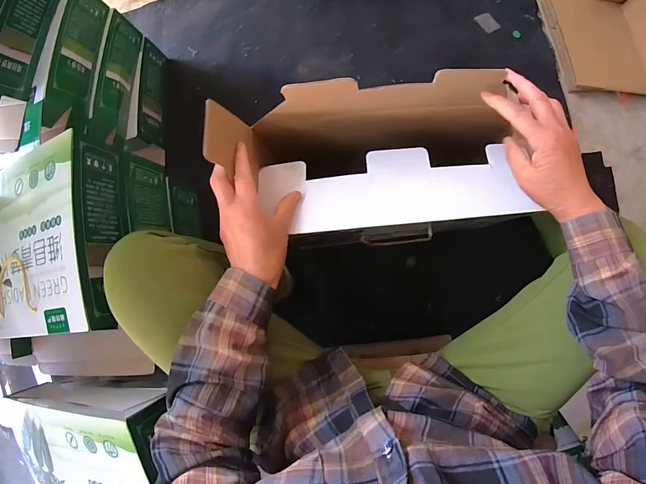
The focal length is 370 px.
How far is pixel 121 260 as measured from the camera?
0.385 meters

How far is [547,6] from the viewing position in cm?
66.1

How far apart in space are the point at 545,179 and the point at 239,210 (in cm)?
30.0

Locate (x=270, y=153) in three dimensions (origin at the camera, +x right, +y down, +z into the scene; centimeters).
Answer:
(-6.7, -10.7, 44.7)

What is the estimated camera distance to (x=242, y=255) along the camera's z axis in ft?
1.230

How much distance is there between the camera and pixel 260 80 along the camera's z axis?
833mm

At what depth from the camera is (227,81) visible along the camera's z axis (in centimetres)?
84.3

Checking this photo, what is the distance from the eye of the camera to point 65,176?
0.408 m

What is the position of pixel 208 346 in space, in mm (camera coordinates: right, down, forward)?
(-117, 104, 349)

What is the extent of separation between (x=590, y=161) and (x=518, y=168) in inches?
23.92

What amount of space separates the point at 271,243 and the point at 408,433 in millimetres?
224

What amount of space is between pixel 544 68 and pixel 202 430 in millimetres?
994

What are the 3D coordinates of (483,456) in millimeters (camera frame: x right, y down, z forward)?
(112, 162, 223)

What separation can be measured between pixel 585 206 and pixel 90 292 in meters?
0.575

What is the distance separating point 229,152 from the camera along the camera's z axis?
1.251ft

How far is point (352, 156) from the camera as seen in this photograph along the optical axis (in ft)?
1.390

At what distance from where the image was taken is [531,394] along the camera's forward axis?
1.168ft
